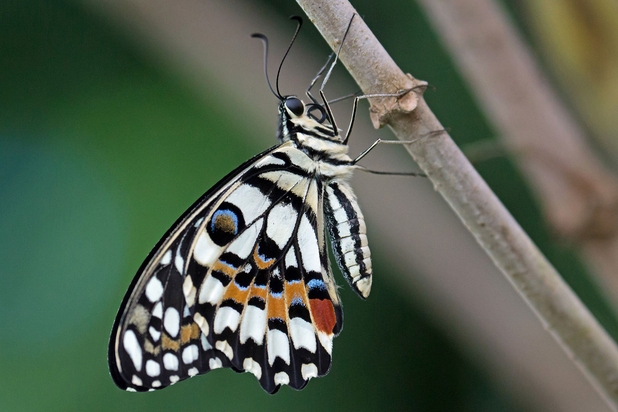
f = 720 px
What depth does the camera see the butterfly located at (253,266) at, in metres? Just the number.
0.104

